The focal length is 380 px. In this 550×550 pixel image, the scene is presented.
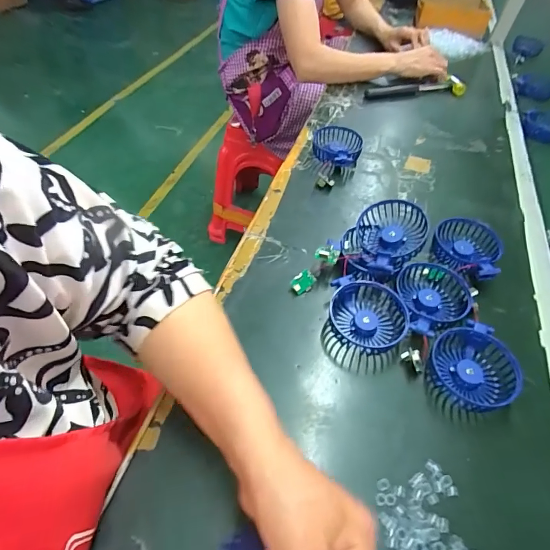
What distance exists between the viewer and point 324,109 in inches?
30.47

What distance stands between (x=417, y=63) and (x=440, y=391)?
738mm

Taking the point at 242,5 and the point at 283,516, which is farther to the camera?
the point at 242,5

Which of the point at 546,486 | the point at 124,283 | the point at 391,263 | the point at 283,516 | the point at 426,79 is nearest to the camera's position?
the point at 283,516

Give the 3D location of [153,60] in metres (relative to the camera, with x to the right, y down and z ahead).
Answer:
(-0.669, -1.193, 2.132)

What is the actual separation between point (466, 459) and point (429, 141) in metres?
0.568

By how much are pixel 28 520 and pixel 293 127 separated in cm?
100.2

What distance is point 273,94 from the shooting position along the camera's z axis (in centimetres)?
97.8

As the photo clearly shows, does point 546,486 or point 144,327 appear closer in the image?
point 144,327

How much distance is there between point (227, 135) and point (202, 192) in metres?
0.437

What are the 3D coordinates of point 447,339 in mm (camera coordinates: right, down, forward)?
(195, 72, 427)

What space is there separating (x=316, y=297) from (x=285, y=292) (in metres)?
0.039

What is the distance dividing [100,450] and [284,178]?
46.9cm

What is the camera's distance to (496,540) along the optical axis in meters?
0.323

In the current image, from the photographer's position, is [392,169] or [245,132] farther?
[245,132]

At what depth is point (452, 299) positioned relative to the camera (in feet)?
1.559

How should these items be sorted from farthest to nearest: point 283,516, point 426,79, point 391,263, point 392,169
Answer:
point 426,79 > point 392,169 > point 391,263 > point 283,516

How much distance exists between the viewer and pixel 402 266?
47.7 centimetres

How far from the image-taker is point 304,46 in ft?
2.626

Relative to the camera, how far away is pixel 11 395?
21.8cm

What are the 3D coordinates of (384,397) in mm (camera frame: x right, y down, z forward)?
(119, 130, 411)

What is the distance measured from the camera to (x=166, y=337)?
31.4 centimetres

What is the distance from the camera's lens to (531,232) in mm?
564
